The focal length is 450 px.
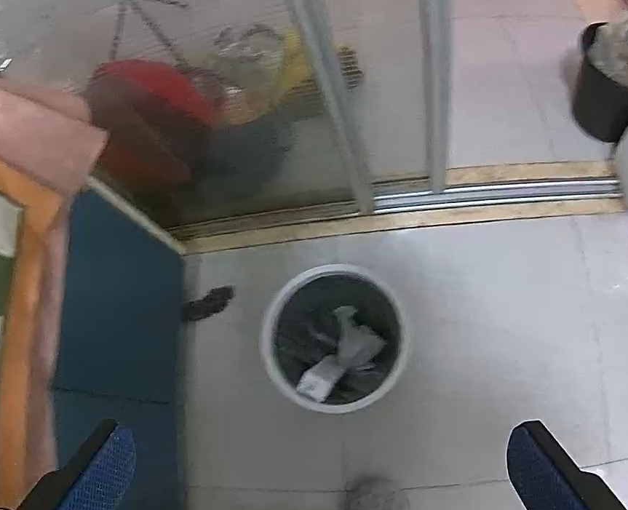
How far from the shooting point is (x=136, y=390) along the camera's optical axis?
30.36 inches

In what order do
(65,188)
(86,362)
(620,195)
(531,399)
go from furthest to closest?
(620,195)
(531,399)
(86,362)
(65,188)

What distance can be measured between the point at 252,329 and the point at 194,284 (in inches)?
8.25

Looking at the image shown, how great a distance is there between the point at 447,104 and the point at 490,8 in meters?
0.846

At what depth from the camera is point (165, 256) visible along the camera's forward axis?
0.951 meters

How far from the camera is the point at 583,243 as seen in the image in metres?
0.943

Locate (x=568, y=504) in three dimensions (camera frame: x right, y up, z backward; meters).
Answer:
(0.053, -0.051, -0.072)

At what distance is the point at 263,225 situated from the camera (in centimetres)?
113.1

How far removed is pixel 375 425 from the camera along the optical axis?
2.975 feet

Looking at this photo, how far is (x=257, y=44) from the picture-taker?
60.2cm

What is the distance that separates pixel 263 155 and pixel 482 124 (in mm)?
618

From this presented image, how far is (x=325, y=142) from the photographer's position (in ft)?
2.766

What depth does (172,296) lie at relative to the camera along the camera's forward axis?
96.1cm

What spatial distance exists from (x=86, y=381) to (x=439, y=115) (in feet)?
2.519

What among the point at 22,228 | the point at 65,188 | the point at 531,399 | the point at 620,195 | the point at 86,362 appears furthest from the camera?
the point at 620,195

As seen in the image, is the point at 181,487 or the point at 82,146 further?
the point at 181,487

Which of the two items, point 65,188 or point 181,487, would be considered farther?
point 181,487

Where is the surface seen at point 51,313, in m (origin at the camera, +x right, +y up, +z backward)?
(-0.355, -0.072, -0.529)

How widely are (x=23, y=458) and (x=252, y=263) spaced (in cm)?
75.0

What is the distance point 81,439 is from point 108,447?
24.74 inches

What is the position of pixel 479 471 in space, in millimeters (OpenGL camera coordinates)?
(351, -450, -820)

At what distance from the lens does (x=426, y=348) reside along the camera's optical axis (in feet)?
3.095
